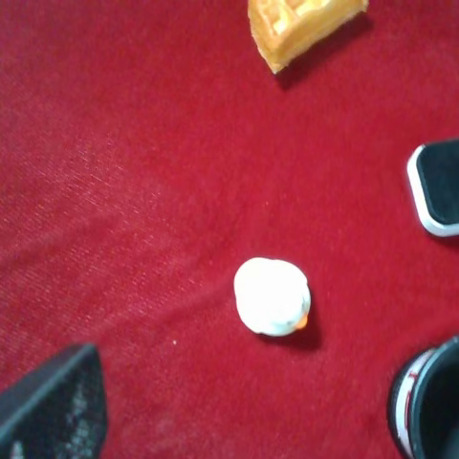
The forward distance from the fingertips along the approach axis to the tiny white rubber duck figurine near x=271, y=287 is 8 in.
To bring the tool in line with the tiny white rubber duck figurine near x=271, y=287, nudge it left.
